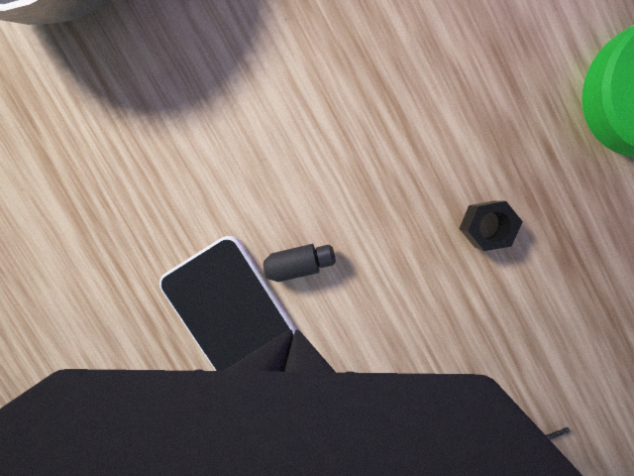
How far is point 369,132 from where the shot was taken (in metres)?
0.234

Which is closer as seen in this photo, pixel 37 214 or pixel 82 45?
pixel 82 45

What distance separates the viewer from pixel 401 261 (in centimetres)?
24.5

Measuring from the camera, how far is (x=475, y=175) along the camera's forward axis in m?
0.233

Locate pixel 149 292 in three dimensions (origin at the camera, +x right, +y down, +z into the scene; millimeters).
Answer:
(-139, 45, 262)

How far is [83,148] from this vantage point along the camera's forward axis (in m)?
0.250

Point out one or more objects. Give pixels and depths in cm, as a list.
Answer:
- nut [502, 231]: 22.8 cm
- bolt [559, 432]: 25.0 cm
- phone [225, 302]: 25.0 cm
- plug [298, 262]: 22.7 cm

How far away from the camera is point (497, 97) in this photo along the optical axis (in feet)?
0.737

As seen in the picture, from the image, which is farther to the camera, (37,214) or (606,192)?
(37,214)

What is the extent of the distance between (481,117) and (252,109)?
0.548 ft

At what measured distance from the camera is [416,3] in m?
0.220

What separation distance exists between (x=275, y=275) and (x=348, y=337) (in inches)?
3.18

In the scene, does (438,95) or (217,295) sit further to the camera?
(217,295)

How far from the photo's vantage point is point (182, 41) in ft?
0.769

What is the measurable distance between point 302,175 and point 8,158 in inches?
9.39

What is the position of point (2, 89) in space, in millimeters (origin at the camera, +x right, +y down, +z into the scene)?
(-246, -116, 249)

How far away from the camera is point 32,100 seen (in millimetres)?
248

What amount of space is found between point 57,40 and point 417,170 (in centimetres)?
28.8
